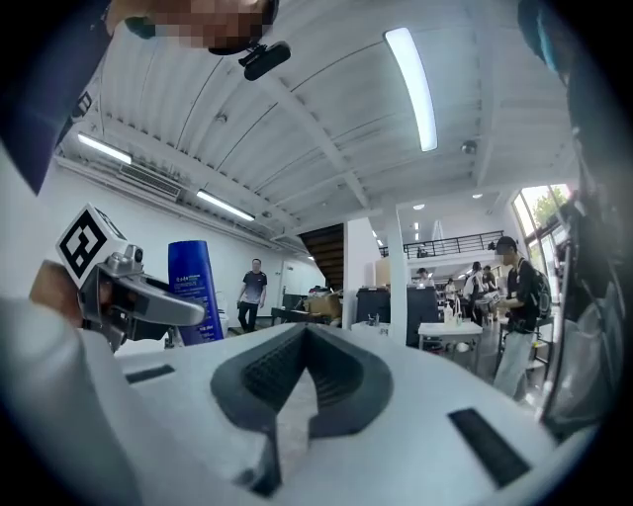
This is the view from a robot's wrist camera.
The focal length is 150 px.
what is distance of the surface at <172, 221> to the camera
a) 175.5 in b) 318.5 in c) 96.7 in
c)
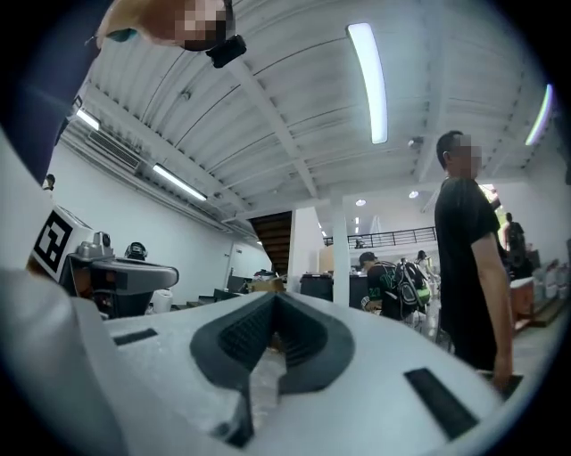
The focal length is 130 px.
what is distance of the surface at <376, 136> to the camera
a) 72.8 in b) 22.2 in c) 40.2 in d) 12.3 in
c)
